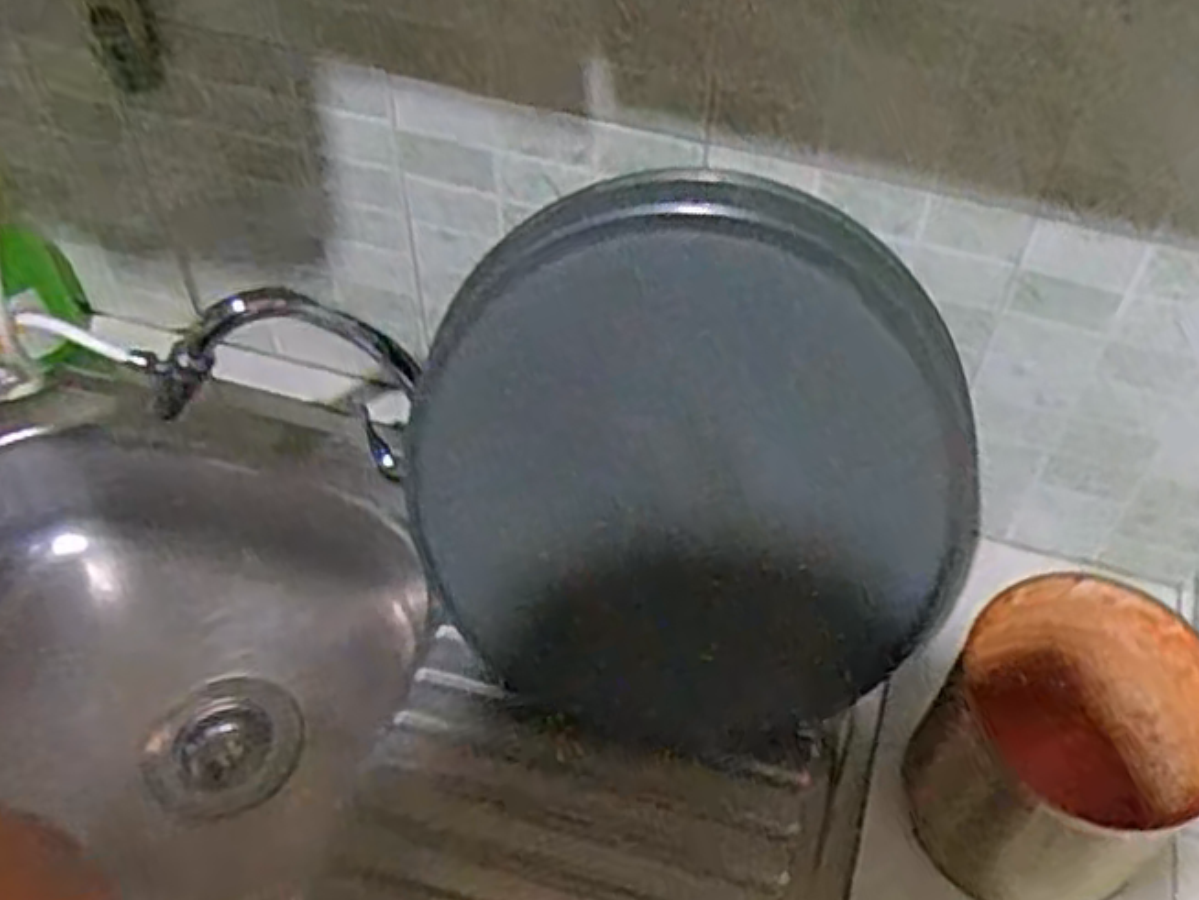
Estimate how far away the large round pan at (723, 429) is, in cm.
75.7
